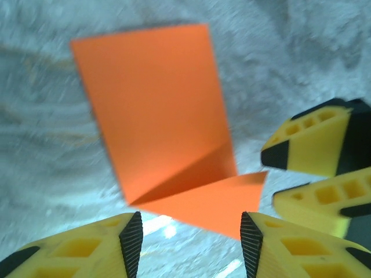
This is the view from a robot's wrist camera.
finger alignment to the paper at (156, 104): left 23 millimeters and up 28 millimeters
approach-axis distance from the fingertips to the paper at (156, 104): 76 millimeters
